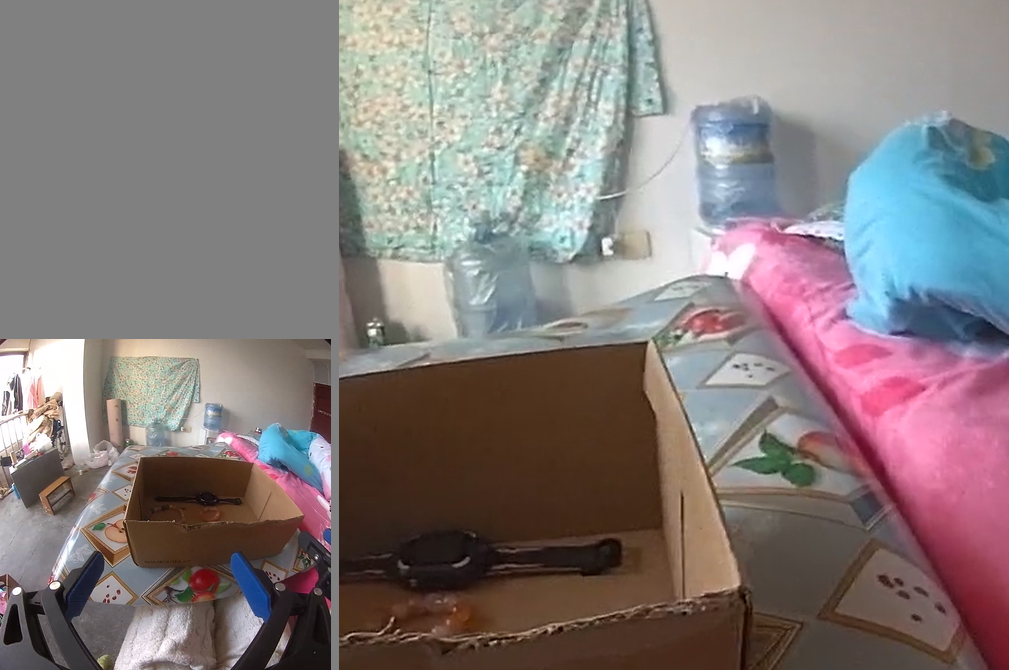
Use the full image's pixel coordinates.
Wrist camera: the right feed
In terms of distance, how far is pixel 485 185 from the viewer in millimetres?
2146

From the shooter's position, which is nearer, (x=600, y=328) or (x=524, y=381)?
(x=524, y=381)

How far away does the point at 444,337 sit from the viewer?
2296 mm

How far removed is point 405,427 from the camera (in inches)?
14.42

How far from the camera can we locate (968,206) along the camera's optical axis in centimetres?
53.5

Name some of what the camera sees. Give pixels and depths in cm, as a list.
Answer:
- beads (439, 611): 31.8 cm
- blue blanket (1004, 264): 51.6 cm

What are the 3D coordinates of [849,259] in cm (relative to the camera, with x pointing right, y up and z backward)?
(16.8, 7.6, -67.2)

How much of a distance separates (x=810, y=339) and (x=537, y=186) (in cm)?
164.9

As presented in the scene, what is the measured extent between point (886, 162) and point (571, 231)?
5.453ft

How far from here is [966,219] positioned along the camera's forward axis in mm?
530

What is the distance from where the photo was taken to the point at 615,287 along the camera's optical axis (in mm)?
2268

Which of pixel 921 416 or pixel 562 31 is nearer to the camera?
pixel 921 416

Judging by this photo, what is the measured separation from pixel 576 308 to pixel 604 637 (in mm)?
2142

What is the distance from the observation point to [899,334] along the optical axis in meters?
0.608

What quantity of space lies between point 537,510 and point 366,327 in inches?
83.96

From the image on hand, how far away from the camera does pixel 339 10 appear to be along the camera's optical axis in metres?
1.953

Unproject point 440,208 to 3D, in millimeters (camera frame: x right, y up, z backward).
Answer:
(-712, 416, -2160)
